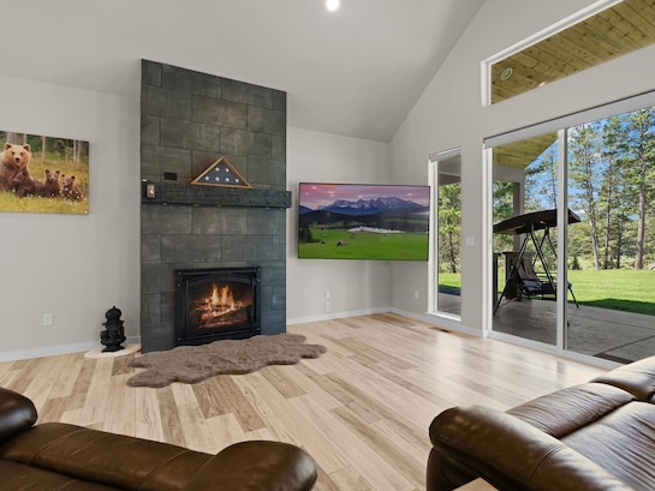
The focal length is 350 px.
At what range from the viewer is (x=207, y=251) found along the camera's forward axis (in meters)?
4.05

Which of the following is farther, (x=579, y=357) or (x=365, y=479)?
(x=579, y=357)

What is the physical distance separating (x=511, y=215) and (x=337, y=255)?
7.32 ft

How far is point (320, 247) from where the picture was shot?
15.7ft

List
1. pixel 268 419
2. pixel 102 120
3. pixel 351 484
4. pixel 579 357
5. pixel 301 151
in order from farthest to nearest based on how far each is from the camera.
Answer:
pixel 301 151 → pixel 102 120 → pixel 579 357 → pixel 268 419 → pixel 351 484

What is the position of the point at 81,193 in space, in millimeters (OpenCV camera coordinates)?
(-2579, -542, 3832)

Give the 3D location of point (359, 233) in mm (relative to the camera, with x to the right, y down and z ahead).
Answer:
(453, -163, 4785)

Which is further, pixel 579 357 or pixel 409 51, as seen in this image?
pixel 409 51

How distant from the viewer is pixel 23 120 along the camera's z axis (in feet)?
12.0

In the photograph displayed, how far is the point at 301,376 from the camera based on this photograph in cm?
303

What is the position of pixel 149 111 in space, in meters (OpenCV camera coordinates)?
(-1.83, -1.39, 3.75)

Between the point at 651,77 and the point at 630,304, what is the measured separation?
204 centimetres

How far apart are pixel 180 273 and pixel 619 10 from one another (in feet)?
16.0

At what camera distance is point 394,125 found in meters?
5.46

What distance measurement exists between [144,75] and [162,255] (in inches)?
73.3

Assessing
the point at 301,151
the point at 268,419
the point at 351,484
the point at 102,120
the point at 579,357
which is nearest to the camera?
the point at 351,484

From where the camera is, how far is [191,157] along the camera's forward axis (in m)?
3.98

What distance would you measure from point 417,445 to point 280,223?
308 cm

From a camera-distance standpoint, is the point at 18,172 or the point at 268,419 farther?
the point at 18,172

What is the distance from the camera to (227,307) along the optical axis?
4175 millimetres

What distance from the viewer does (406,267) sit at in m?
5.46

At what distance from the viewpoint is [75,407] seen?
2517 millimetres

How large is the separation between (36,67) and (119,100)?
2.32 feet
